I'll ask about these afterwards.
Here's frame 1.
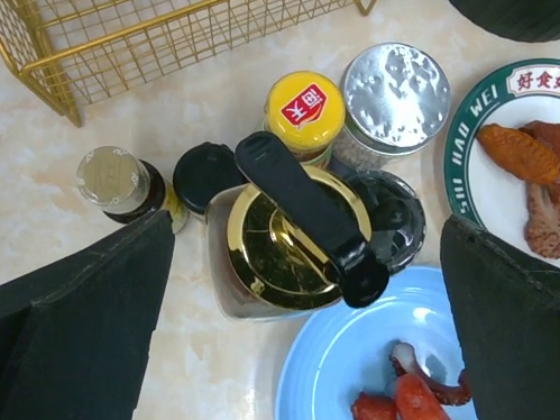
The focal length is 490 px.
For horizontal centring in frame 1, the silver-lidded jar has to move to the left.
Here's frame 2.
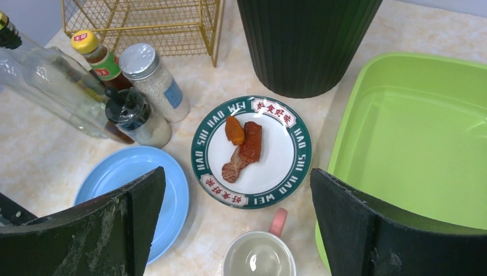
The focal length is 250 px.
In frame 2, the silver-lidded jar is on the left.
